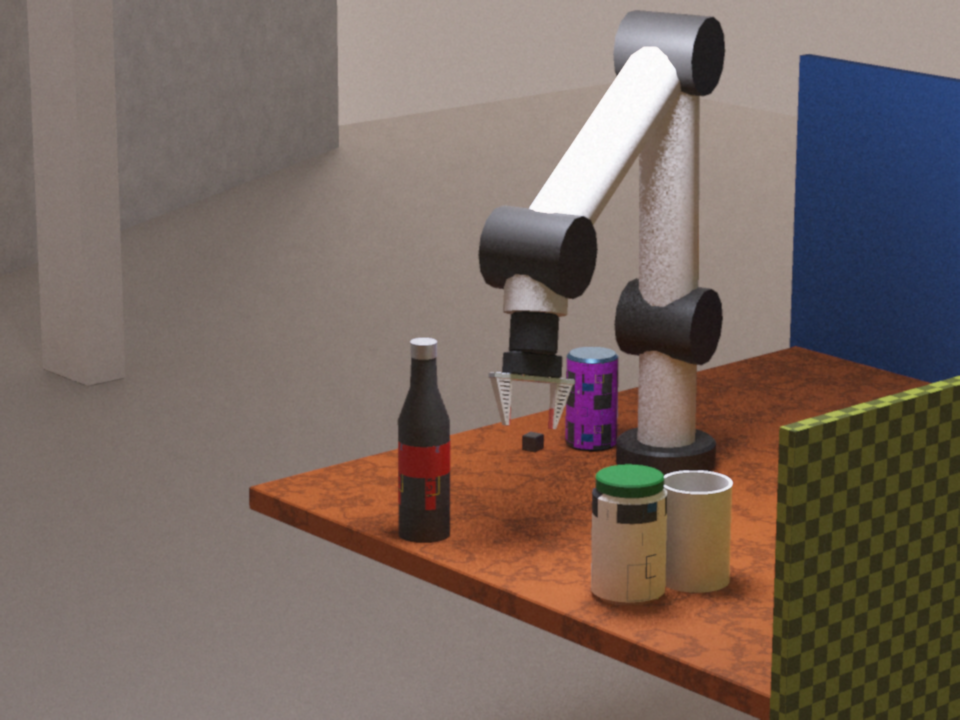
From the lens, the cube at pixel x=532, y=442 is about 3.4 metres away.
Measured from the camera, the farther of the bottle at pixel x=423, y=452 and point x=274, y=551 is point x=274, y=551.
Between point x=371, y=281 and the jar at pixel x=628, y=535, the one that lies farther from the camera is point x=371, y=281.
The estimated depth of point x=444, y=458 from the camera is 3.1 metres.
